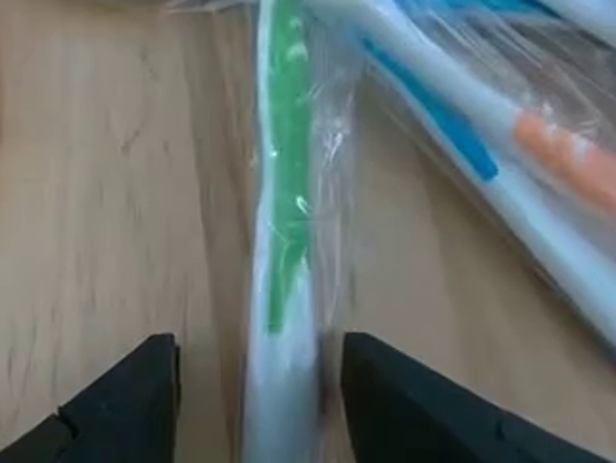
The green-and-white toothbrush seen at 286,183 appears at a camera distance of 0.108 meters.
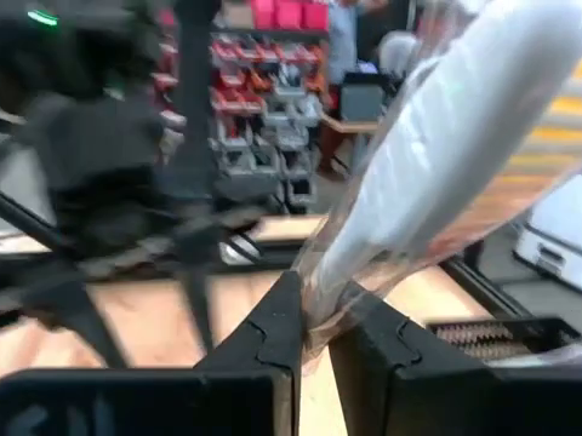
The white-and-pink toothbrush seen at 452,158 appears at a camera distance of 0.058 meters.
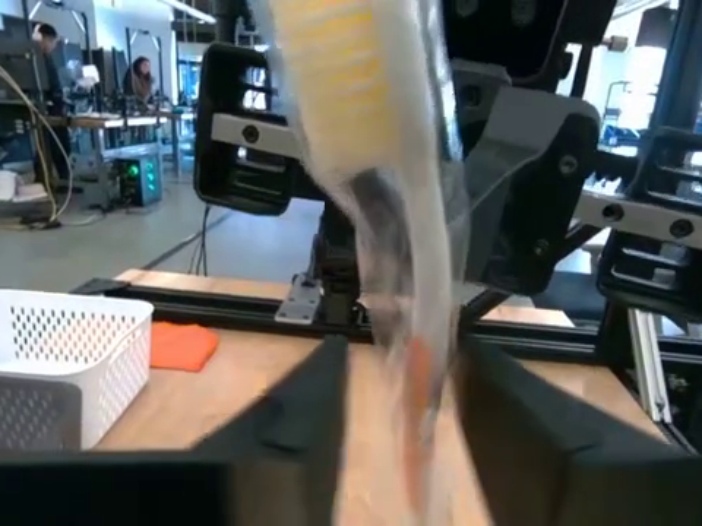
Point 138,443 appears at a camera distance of 0.415 meters.
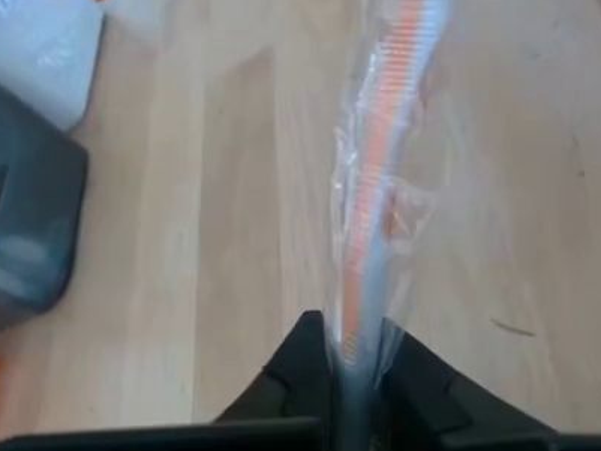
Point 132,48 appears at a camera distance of 0.359 meters.
